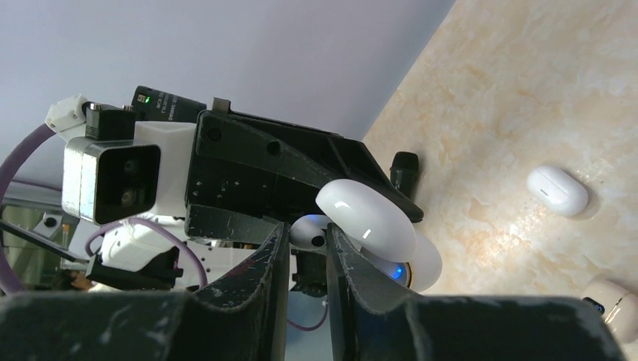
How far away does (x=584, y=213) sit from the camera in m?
0.345

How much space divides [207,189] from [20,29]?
1.903ft

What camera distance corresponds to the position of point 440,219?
1.668ft

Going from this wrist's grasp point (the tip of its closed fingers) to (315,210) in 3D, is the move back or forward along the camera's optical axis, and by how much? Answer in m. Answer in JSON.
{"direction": "forward", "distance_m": 0.062}

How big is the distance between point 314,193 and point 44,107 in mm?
659

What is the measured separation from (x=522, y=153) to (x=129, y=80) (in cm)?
66.5

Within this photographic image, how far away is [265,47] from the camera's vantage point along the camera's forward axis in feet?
2.042

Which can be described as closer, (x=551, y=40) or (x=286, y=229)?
(x=286, y=229)

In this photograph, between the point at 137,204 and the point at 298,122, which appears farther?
the point at 298,122

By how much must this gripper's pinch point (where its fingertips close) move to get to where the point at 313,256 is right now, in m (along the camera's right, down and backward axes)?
(-0.007, 0.110, -0.429)

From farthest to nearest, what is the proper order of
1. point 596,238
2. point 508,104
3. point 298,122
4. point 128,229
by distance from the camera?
point 298,122, point 508,104, point 128,229, point 596,238

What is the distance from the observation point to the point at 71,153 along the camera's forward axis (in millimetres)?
156

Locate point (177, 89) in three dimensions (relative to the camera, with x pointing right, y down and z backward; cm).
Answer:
(-27.9, -18.3, -63.9)

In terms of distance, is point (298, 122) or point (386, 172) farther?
point (298, 122)

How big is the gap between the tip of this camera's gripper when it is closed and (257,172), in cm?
6.2

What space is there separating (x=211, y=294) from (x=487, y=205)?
452 millimetres

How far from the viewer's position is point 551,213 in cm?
37.2

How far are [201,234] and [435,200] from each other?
1.395ft

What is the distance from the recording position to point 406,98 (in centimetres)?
64.2

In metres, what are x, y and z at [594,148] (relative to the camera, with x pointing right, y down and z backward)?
(0.300, -0.037, -0.349)

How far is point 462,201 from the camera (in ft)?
1.578

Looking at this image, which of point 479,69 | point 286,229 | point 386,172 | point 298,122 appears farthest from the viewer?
point 298,122

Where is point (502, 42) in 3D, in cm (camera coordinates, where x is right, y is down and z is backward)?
(27.2, -20.8, -47.7)

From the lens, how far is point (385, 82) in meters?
0.730

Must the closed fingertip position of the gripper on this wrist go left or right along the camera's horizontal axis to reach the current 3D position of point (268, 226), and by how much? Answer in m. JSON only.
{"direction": "left", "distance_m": 0.024}

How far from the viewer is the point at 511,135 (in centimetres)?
43.4

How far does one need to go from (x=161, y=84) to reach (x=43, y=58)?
0.183 metres
